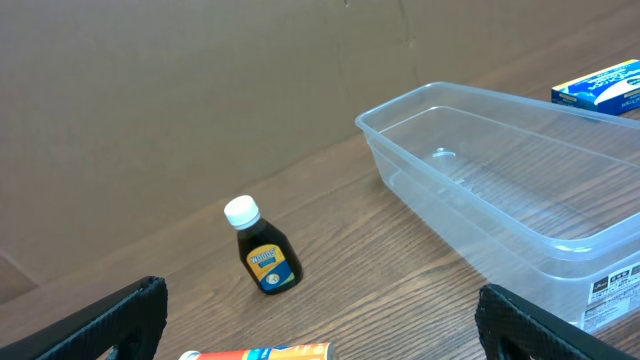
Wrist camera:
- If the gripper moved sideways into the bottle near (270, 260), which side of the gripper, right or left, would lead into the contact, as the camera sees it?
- left
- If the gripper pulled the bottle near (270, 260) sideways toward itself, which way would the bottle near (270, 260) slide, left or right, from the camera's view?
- right
